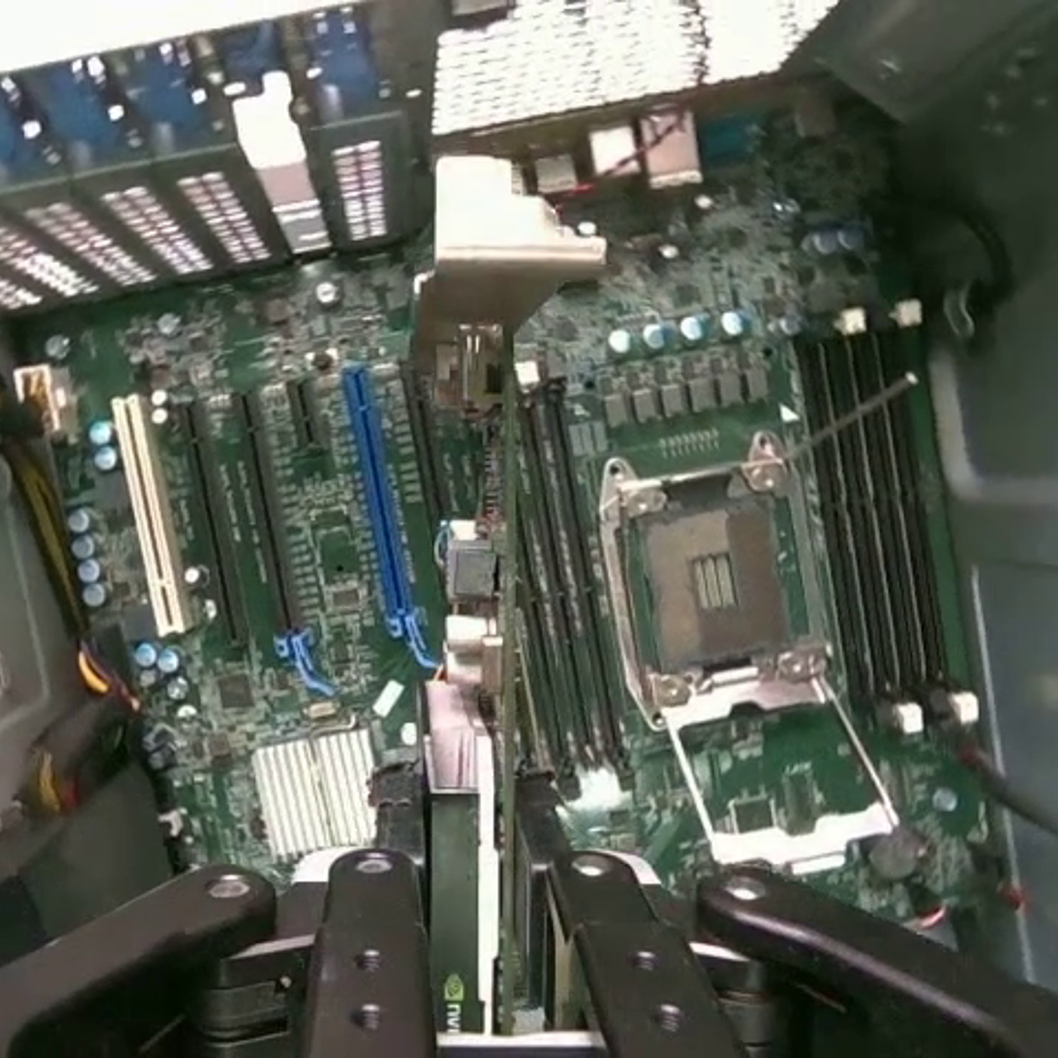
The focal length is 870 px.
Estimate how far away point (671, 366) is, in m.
0.317
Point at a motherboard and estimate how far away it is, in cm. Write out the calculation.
Position in the image: (265, 472)
Edge pixels: (128, 658), (943, 493)
Size in pixels = sqrt((943 - 128)^2 + (658 - 493)^2) = 832 px
True size: about 30.7 cm
Depth = focal length * true size / size in pixels = 870 * 30.7 / 832 = 32.1 cm
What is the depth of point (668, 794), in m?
0.326
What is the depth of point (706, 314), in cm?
31.6
